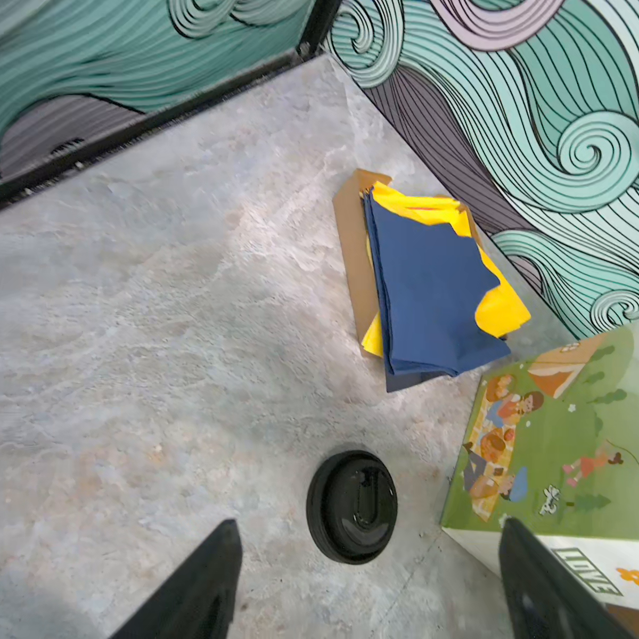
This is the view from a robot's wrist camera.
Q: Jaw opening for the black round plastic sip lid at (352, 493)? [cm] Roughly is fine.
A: 8
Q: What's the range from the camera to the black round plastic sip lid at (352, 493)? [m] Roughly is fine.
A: 0.32
